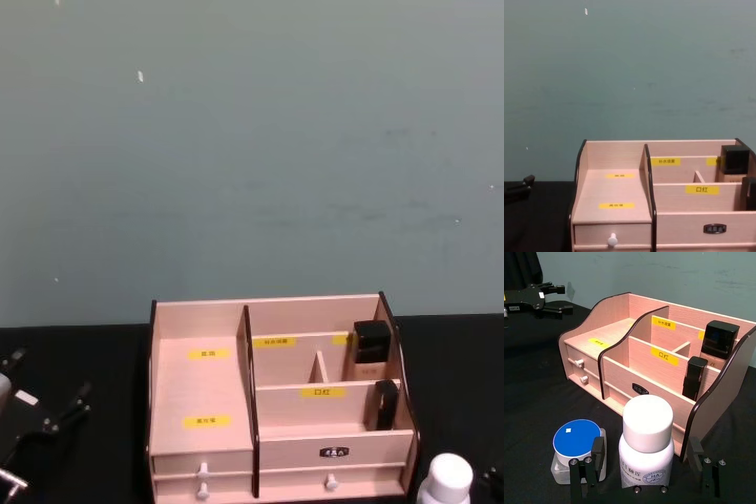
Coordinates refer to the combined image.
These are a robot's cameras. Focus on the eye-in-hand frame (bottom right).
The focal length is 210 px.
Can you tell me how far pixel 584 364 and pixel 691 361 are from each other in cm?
20.0

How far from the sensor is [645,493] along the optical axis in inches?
3.98

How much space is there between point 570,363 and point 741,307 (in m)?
0.371

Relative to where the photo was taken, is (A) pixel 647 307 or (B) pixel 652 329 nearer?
(B) pixel 652 329

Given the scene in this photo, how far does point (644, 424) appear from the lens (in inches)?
5.25

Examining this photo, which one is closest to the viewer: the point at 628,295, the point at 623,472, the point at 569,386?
the point at 623,472

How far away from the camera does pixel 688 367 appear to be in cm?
23.9

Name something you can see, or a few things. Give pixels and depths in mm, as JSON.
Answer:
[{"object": "white bottle", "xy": [647, 421], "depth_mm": 135}]

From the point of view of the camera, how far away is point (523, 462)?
0.274 metres

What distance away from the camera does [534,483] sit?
25.0cm

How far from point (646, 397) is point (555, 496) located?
17.8 centimetres

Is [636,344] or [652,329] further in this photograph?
[652,329]

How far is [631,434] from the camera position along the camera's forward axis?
13.7cm

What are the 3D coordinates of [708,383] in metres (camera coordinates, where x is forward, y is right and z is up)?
(0.265, 0.103, -0.007)

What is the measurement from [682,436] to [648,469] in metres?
0.130

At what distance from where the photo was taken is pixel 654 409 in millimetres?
142

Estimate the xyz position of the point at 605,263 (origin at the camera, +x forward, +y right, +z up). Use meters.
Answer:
(0.656, -0.079, 0.365)

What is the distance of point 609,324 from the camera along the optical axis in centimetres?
44.1
